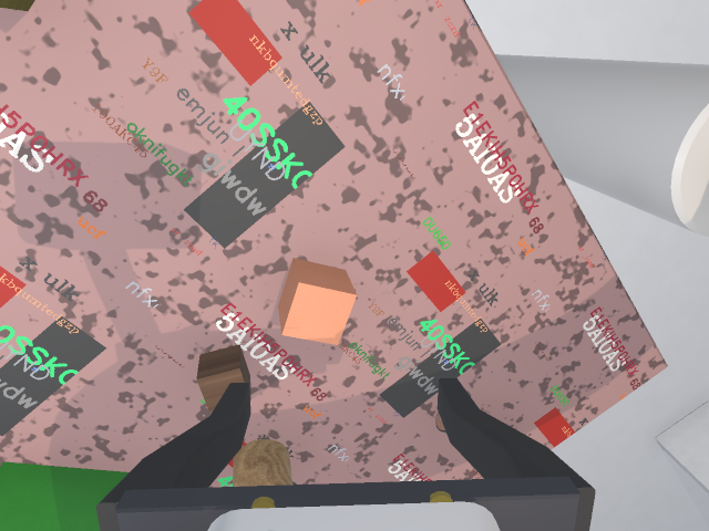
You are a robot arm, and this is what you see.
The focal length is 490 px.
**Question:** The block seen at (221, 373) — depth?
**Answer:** approx. 245 millimeters

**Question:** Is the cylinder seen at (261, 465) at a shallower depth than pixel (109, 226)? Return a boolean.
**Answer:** false

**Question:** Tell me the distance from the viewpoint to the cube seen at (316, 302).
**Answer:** approx. 231 millimeters

